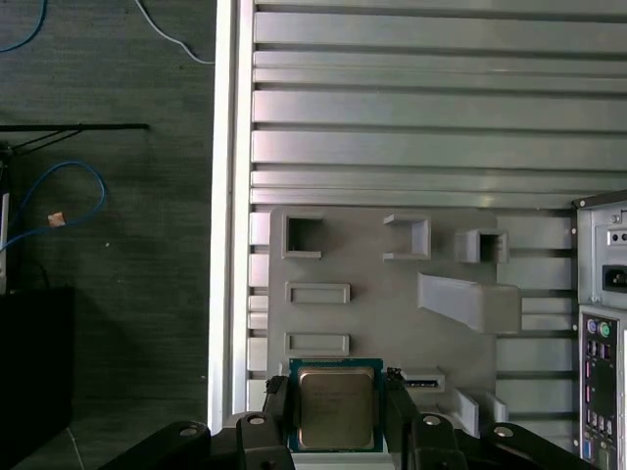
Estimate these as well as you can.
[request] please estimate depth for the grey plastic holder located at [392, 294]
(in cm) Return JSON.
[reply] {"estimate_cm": 36.8}
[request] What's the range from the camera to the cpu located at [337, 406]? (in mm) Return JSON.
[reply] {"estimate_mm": 149}
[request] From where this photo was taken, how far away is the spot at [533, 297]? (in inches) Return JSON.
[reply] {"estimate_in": 15.0}
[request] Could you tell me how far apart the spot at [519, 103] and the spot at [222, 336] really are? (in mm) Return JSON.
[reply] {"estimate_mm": 372}
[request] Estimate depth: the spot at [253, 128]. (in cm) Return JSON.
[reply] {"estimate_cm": 38.1}
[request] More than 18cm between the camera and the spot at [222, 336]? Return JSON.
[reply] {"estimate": true}
